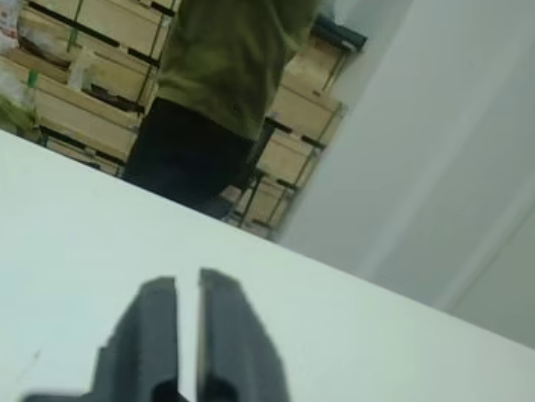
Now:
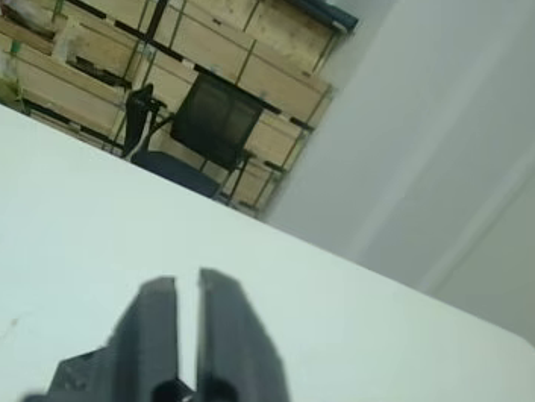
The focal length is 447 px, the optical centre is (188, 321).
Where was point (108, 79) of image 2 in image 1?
[122, 105]
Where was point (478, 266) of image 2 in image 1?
[497, 279]
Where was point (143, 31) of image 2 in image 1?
[155, 57]
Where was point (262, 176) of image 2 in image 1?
[275, 194]
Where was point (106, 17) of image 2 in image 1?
[119, 45]
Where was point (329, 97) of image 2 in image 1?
[340, 115]
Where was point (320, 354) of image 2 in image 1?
[330, 375]
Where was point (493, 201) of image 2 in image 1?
[510, 213]
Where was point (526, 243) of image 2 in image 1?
out of view
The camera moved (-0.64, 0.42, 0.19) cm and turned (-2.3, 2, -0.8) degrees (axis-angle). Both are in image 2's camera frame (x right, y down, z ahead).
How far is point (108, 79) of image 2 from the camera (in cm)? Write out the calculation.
Same point in image 1: (122, 105)
Lens distortion: small
With the camera's turn undone = (122, 105) rotated by (2.3, -2, 0.8) degrees = (108, 80)
Shift in y = 80 - 79 = 1 px, too small to triangulate
Estimated depth ≈ 292.1 cm
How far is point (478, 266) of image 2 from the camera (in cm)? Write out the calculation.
Same point in image 1: (497, 279)
Lens distortion: small
With the camera's turn undone = (497, 279) rotated by (2.3, -2, 0.8) degrees = (476, 266)
Shift in x = 476 - 478 = -2 px, too small to triangulate
Estimated depth ≈ 321.5 cm
